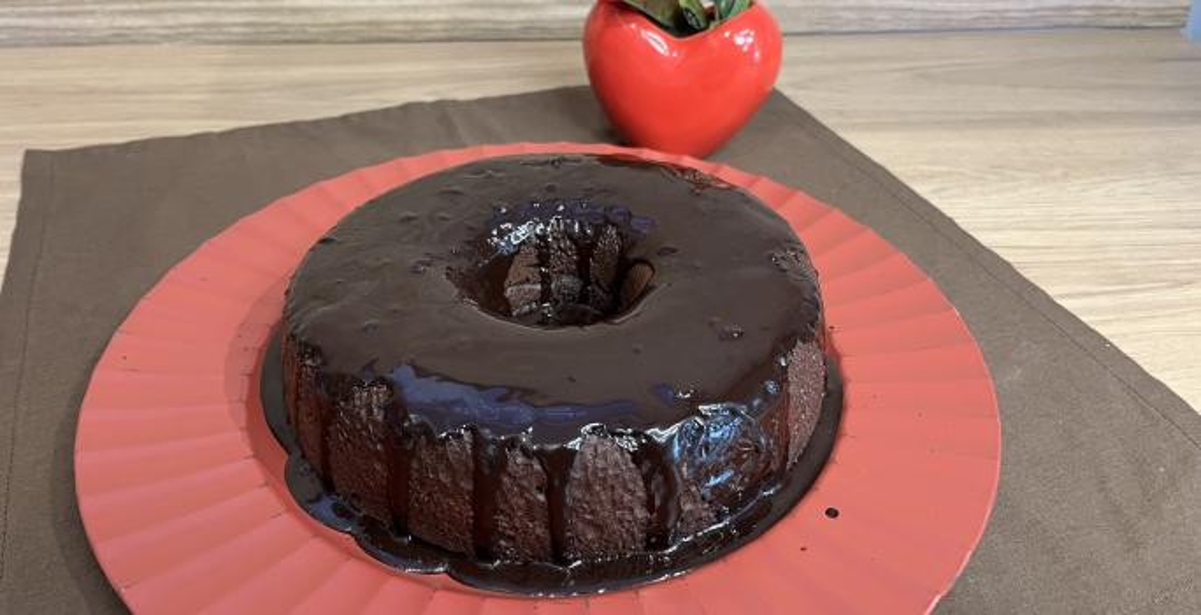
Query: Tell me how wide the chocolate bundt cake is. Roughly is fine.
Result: 0.20 meters
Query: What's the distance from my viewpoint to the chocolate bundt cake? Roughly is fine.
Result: 0.58 meters
